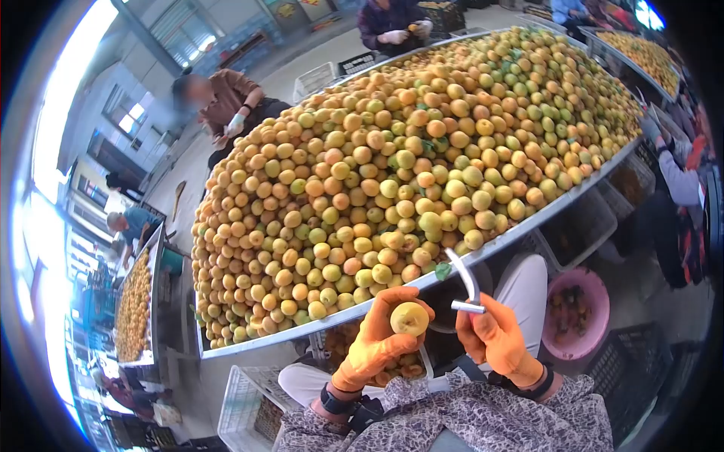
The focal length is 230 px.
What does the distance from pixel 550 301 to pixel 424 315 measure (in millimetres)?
765

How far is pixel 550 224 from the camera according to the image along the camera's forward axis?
2.093 ft

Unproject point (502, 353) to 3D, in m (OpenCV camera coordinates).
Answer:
(0.139, 0.135, 0.187)

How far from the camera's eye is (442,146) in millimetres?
521

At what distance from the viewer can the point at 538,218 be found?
42.7 centimetres

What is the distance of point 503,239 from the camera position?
44.2 cm

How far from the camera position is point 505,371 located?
7.32 inches

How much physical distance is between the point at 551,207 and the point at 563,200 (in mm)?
47

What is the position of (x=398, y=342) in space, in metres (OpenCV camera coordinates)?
(0.031, 0.130, 0.233)

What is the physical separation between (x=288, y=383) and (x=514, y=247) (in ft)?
3.038

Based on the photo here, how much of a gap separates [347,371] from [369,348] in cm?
5.9

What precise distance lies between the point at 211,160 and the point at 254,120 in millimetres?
372

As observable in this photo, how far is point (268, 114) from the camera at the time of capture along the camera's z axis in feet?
3.965

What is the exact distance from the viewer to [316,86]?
1684 millimetres

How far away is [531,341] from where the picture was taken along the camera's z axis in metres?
0.345

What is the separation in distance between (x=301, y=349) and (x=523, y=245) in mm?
1020

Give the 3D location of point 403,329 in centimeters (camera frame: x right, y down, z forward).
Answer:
(3.6, 11.7, 23.9)

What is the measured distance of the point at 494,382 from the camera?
10.35 inches
